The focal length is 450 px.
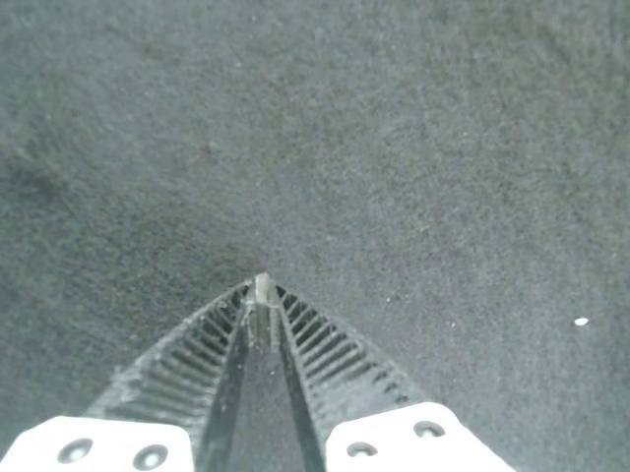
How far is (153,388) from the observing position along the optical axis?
3.37 inches

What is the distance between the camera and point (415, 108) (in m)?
0.128

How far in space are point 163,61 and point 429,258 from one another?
0.093 m

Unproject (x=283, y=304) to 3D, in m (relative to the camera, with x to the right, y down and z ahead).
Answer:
(-0.006, 0.019, 0.116)

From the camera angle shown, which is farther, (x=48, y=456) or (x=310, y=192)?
(x=310, y=192)

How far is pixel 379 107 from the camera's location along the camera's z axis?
127 millimetres

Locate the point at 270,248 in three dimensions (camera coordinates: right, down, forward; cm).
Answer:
(-1.0, 0.5, 12.9)

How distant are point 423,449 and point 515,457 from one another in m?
0.080

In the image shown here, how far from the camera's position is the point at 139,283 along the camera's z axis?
0.416ft

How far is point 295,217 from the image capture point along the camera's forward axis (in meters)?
0.129

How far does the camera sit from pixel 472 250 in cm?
13.2

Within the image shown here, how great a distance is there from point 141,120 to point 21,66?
35 millimetres

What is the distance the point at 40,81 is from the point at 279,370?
0.103 metres

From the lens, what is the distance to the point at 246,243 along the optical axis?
0.421 ft

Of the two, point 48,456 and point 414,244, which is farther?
point 414,244

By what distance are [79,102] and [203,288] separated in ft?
0.201

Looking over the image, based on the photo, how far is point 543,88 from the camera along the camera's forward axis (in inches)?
5.09

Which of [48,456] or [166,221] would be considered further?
[166,221]

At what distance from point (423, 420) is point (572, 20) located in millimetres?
118

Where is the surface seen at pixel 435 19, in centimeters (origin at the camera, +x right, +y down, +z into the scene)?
(3.6, -5.8, 12.5)

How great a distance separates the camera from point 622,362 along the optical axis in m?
0.133
